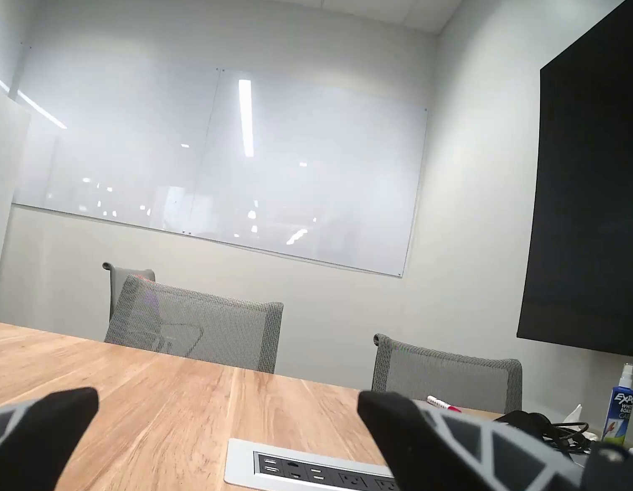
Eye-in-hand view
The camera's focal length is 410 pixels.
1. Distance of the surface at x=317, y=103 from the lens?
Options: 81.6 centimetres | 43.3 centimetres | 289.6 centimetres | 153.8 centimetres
289.6 centimetres
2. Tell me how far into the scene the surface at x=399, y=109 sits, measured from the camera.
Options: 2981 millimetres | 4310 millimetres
2981 millimetres
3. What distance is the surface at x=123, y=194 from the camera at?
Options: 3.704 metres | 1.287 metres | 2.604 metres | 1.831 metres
2.604 metres
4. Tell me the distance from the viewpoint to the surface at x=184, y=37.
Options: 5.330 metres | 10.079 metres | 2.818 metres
2.818 metres
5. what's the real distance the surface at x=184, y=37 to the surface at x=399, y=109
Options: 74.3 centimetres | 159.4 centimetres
159.4 centimetres
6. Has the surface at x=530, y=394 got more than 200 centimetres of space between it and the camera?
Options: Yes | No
No
